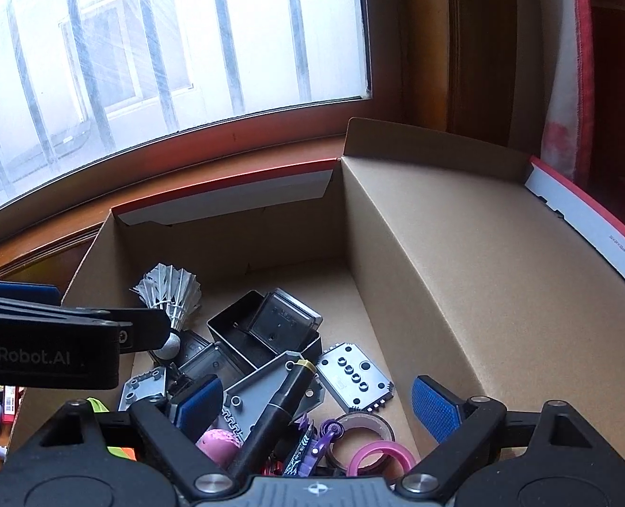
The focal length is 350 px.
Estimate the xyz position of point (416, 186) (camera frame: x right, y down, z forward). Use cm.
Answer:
(8.9, -6.0, 29.2)

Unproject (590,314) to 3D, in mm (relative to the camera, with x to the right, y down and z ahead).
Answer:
(178, 33, 172)

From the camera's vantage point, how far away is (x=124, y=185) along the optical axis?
422mm

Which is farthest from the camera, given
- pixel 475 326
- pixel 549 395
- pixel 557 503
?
pixel 475 326

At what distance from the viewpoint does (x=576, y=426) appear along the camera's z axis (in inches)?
2.46

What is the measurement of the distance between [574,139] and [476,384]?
33.8cm

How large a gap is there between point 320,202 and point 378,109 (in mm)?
205

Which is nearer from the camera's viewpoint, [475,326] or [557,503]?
[557,503]

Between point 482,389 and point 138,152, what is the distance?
1.478 feet

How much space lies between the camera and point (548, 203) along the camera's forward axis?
0.330 metres

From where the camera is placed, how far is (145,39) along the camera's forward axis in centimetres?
43.9

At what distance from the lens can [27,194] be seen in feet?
1.239

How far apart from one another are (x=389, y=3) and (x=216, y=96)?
12.12 inches

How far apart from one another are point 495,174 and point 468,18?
0.631 feet

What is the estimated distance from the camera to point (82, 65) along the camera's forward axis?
42.2cm

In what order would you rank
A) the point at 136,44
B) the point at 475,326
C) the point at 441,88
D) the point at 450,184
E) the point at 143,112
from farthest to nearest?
the point at 143,112, the point at 136,44, the point at 441,88, the point at 450,184, the point at 475,326

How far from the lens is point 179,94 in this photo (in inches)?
20.04

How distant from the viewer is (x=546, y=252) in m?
0.232

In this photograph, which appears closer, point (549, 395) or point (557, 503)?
point (557, 503)

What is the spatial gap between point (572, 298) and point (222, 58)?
0.560m

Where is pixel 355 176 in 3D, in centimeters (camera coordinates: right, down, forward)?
(3.6, -6.6, 29.4)

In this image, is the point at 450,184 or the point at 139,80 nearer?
the point at 450,184

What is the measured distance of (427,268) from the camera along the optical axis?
0.189m
